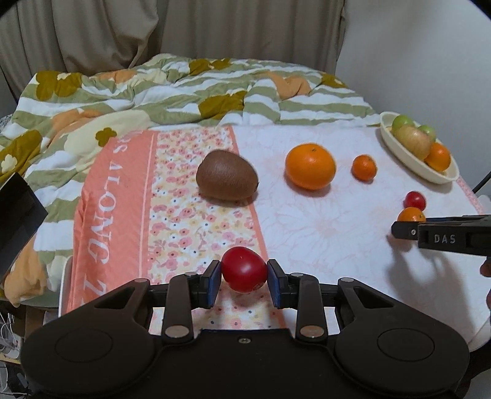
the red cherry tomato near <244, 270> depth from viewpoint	14 cm.
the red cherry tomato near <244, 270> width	3 cm.
